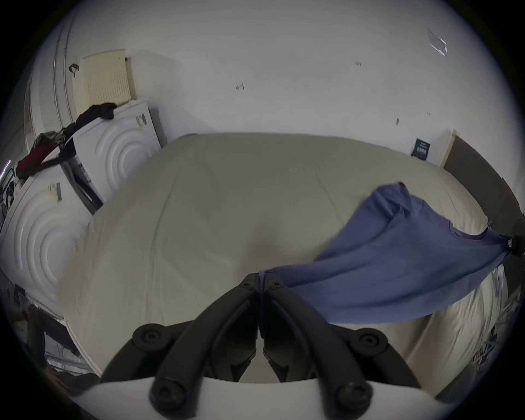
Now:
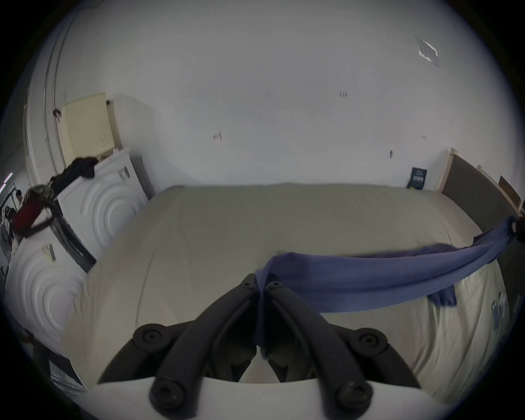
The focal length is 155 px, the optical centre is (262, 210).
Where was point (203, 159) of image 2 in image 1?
[223, 107]
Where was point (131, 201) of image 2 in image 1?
[146, 147]
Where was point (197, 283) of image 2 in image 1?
[230, 191]
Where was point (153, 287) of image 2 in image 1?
[178, 200]
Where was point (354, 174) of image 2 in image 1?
[363, 133]
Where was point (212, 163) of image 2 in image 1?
[232, 111]
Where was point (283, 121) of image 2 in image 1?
[304, 78]
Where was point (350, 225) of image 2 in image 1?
[363, 164]
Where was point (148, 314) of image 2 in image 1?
[171, 224]
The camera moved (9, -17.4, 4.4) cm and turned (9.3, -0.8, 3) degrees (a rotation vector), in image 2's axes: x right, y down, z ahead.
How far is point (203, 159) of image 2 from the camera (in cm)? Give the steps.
Match in image 1: (223, 107)
Lens distortion: too large to triangulate
Estimated depth ≈ 82.1 cm
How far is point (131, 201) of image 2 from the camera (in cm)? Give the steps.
Match in image 1: (146, 147)
Lens distortion: too large to triangulate
Estimated depth ≈ 74.3 cm
